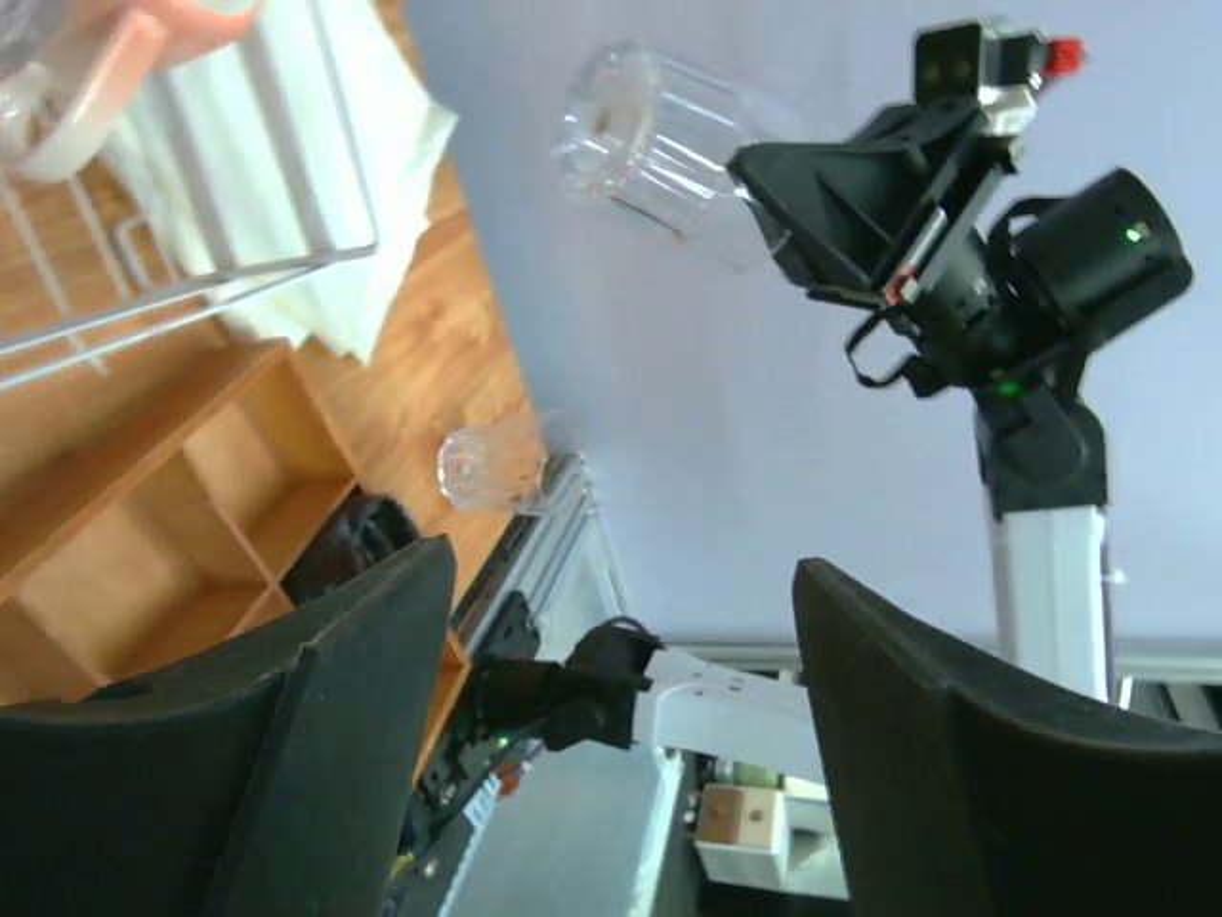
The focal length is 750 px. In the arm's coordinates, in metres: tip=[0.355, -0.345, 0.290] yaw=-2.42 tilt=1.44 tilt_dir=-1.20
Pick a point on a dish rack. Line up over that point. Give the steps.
Dish rack: pixel (96, 281)
Going straight down, the gripper lands: left of the picture
Offset right in the picture ≈ 0.041 m
Offset up in the picture ≈ 0.151 m
Picture right, in the arm's axes = (cos(yaw), sin(yaw)) = (cos(-2.42), sin(-2.42)) = (-0.751, -0.661)
Picture up, in the arm's axes = (-sin(yaw), cos(yaw)) = (0.661, -0.751)
Move = offset right × picture right + offset up × picture up = 0.041 × (-0.751, -0.661) + 0.151 × (0.661, -0.751) = (0.069, -0.141) m
Target = tip + move = (0.355, -0.345) + (0.069, -0.141) = (0.424, -0.486) m
Distance to move = √(0.069² + (-0.141)²) = 0.157 m
Lined up already (within 0.02 m)? 0.157 ≥ 0.02, so no
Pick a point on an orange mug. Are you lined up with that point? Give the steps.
Orange mug: pixel (90, 65)
Going straight down, the gripper lands: left of the picture
Offset right in the picture ≈ -0.034 m, after correcting for the viewing angle (in raw pixels, the point is right of the landing spot)
Offset up in the picture ≈ 0.159 m
Picture right, in the arm's axes = (cos(yaw), sin(yaw)) = (cos(-2.42), sin(-2.42)) = (-0.751, -0.661)
Picture up, in the arm's axes = (-sin(yaw), cos(yaw)) = (0.661, -0.751)
Move = offset right × picture right + offset up × picture up = -0.034 × (-0.751, -0.661) + 0.159 × (0.661, -0.751) = (0.131, -0.097) m
Target = tip + move = (0.355, -0.345) + (0.131, -0.097) = (0.486, -0.442) m
Distance to move = √(0.131² + (-0.097)²) = 0.163 m
Lined up (within 0.02 m)? 0.163 ≥ 0.02, so no
